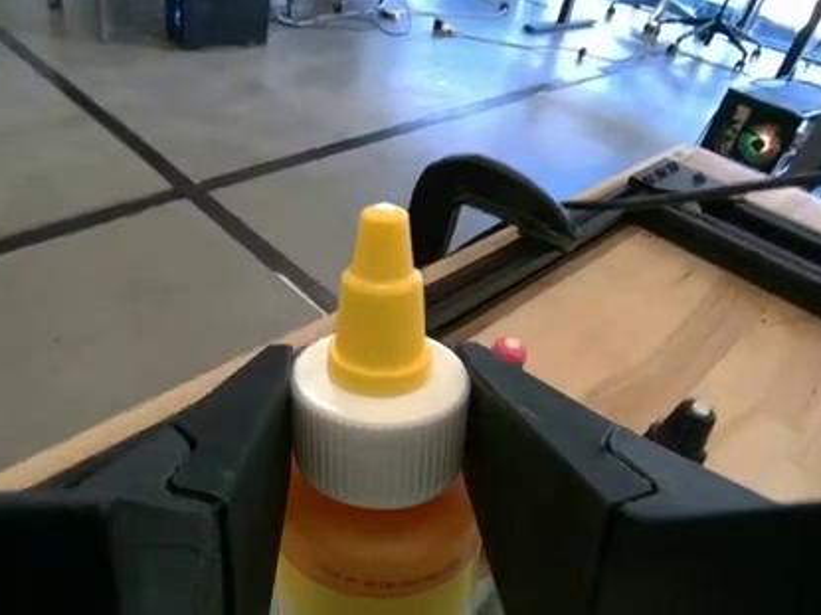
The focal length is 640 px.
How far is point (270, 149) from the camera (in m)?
2.231
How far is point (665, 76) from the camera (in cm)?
345.3
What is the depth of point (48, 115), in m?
2.269
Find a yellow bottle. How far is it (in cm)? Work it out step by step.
Pixel: (380, 538)
Endpoints: (295, 409), (463, 409)
Size in pixels = 463 − 295 = 168 px
Physical size ≈ 2.4 cm
Distance from the camera = focal length × physical size ÷ size in pixels = 640 × 2.4 ÷ 168 = 9.1 cm
